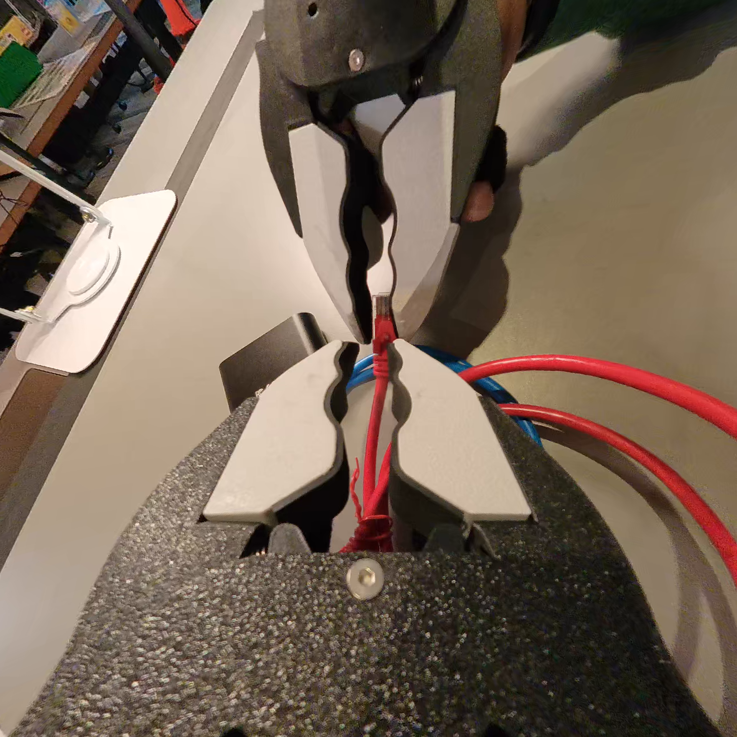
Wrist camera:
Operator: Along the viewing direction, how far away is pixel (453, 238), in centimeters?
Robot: 12.0 cm
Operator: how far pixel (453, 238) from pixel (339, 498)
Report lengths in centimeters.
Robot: 10.2 cm
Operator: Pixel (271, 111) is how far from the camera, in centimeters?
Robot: 12.6 cm
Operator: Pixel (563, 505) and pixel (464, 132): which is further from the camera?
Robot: pixel (464, 132)
